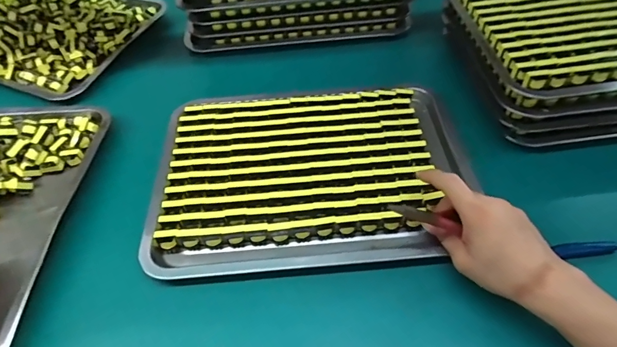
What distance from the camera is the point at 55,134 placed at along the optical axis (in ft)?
1.782

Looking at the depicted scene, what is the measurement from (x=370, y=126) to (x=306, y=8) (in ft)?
0.855

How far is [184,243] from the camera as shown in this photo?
17.01 inches

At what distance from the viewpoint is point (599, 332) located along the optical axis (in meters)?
0.315

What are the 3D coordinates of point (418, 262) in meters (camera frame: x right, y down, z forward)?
(0.112, 0.090, 0.400)

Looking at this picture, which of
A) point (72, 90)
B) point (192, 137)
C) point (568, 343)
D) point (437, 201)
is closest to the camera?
point (568, 343)

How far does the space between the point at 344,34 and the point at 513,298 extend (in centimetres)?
50.6

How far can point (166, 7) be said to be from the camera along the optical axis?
735 millimetres

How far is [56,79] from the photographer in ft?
2.008

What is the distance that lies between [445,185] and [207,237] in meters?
0.251

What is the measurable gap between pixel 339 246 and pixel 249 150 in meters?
0.168

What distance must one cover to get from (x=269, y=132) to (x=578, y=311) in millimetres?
378

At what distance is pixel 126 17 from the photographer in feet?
2.299

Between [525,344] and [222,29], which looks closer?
[525,344]

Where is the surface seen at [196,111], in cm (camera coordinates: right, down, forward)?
(-15.8, -8.7, 55.7)

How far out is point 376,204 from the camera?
437mm

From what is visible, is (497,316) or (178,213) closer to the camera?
(497,316)

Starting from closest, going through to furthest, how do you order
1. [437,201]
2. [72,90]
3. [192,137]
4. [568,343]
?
1. [568,343]
2. [437,201]
3. [192,137]
4. [72,90]

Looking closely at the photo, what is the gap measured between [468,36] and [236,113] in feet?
1.113

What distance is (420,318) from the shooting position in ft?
1.315

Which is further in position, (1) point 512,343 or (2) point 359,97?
(2) point 359,97

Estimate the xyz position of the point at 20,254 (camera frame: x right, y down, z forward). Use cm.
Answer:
(-31.3, 8.8, 43.2)

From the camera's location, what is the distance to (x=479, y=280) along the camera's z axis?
0.364 m
